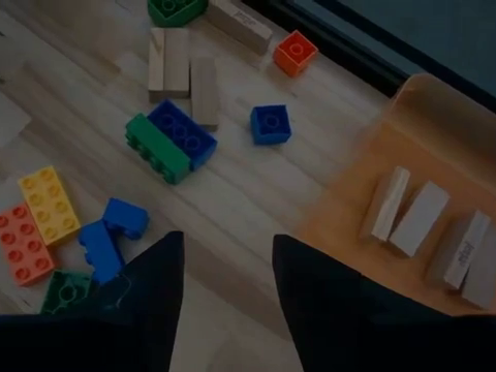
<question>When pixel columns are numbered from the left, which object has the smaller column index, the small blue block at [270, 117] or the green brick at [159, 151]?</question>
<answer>The green brick</answer>
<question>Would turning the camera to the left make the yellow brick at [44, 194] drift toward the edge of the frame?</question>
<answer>No</answer>
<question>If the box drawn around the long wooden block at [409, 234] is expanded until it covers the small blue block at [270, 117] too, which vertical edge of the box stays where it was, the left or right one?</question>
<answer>Right</answer>
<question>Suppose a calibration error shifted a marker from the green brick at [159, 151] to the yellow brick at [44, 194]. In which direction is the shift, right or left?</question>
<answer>Left</answer>
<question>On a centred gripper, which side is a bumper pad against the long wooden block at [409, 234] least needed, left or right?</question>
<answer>Left</answer>
